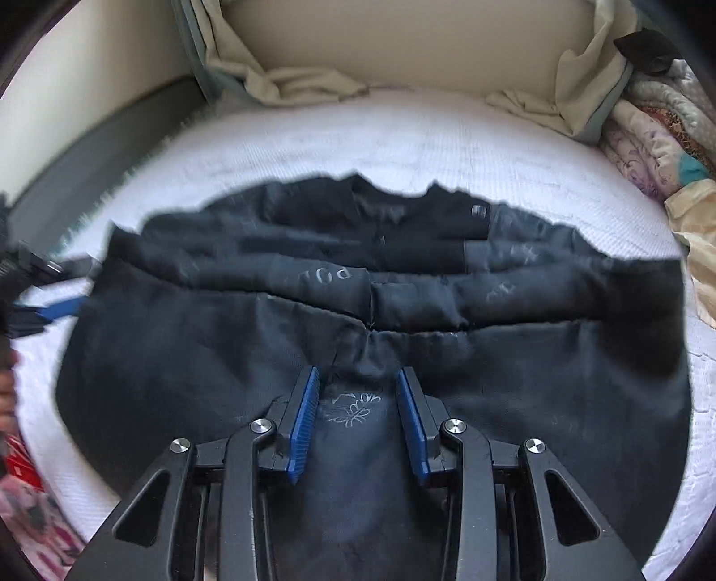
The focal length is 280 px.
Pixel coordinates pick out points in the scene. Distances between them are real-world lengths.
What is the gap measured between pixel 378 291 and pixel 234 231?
0.477 ft

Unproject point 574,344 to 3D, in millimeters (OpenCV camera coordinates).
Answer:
(128, 22, 123)

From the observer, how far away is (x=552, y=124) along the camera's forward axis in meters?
0.46

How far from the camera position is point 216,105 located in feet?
2.51

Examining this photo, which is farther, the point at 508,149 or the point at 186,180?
the point at 186,180

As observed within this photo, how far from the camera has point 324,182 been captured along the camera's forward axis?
0.892 ft

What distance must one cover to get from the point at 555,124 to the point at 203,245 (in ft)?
2.67

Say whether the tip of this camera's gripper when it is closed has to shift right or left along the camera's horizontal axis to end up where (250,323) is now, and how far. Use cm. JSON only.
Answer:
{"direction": "left", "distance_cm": 5.8}

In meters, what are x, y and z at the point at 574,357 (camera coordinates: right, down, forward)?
(0.124, 0.029, 0.119)

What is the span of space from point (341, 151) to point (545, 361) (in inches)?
16.55

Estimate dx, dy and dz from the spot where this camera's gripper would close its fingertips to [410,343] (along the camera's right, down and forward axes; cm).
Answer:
(2.6, -1.8, 0.8)

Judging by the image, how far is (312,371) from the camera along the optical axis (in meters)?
0.11

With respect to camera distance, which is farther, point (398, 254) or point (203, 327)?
point (398, 254)

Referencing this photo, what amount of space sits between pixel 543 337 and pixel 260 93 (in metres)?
0.89

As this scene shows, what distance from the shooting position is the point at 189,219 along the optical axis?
0.780ft

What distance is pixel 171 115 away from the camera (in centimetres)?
68.1

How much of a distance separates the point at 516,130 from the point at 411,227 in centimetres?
48.8

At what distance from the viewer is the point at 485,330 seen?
5.46 inches

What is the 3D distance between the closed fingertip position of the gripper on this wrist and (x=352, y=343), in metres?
0.02

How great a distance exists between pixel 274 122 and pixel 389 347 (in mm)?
676

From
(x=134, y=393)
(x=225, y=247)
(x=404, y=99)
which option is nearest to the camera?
(x=134, y=393)

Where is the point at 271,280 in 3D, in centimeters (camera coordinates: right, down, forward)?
(-4.8, -1.6, 15.5)

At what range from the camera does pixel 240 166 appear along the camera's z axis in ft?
1.42

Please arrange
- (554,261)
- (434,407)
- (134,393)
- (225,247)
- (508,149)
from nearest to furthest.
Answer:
(434,407)
(134,393)
(554,261)
(225,247)
(508,149)

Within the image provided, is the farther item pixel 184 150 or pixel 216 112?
pixel 216 112

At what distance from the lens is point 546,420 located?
0.10 meters

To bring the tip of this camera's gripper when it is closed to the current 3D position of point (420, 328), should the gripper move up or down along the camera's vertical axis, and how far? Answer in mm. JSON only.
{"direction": "up", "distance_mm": 26}
